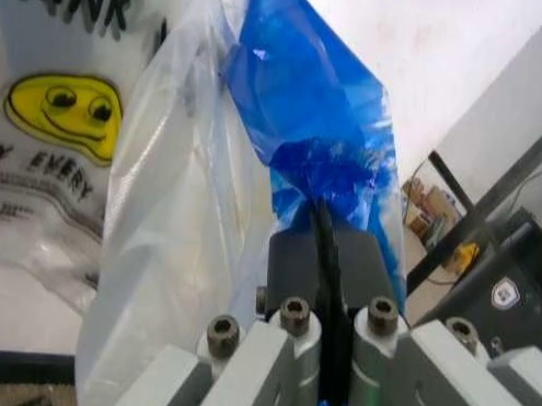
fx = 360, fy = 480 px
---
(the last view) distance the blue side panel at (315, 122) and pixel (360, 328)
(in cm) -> 6.7 centimeters
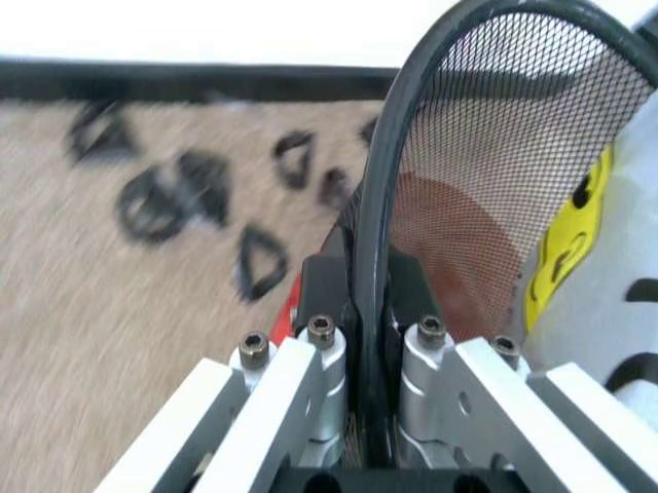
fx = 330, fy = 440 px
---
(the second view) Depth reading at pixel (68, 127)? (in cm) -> 34.0 centimeters
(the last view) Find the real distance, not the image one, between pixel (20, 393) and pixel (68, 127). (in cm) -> 19.6 centimeters
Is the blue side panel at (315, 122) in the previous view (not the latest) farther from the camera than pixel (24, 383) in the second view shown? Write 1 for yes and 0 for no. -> 0
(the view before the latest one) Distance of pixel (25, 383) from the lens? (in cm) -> 51.2 centimeters
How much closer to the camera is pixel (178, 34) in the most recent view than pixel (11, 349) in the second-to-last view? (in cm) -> 16.6 centimeters
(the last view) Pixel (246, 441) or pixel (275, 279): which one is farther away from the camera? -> Pixel (275, 279)
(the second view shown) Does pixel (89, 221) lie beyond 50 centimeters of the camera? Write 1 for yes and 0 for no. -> 0
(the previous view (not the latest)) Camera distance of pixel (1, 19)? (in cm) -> 26.0 centimeters
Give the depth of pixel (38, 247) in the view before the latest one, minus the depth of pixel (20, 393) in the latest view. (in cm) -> 10.2 centimeters
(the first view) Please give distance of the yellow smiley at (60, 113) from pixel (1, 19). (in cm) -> 7.4 centimeters
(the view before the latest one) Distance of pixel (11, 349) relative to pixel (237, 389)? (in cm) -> 54.8 centimeters
